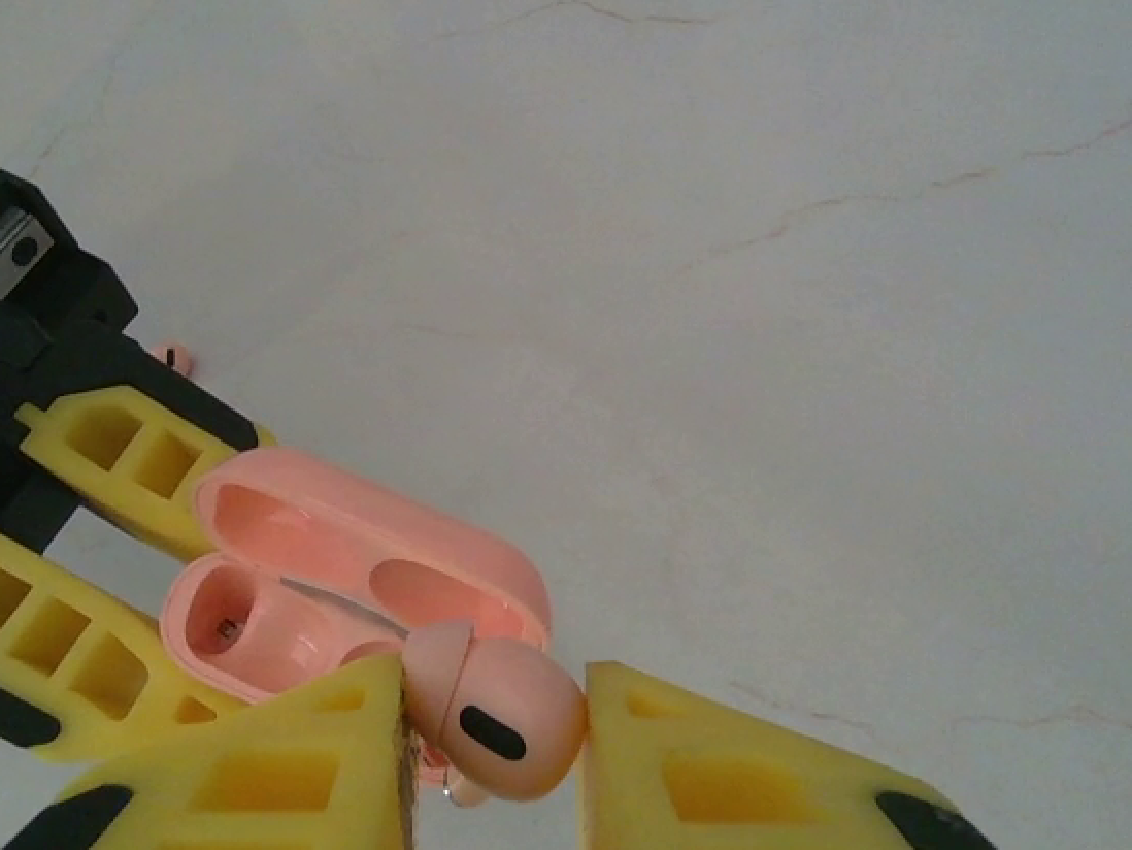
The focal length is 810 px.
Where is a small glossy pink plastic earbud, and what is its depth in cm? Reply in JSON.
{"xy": [489, 702], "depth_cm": 8.0}
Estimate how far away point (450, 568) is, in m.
0.116
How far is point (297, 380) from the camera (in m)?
0.313
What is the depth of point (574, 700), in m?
0.081
